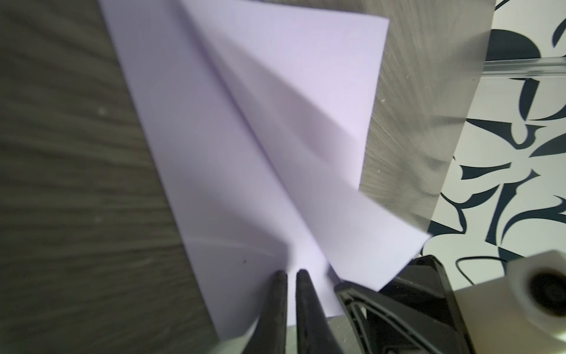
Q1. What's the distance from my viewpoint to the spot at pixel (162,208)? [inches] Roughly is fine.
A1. about 2 inches

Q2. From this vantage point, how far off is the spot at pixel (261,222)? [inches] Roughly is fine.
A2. about 3 inches

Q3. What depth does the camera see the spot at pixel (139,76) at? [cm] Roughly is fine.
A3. about 4 centimeters

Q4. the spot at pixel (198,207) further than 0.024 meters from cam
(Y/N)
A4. Y

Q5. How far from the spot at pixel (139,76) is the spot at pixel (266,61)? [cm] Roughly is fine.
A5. about 3 centimeters

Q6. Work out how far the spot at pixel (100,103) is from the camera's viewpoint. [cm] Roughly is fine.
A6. about 4 centimeters

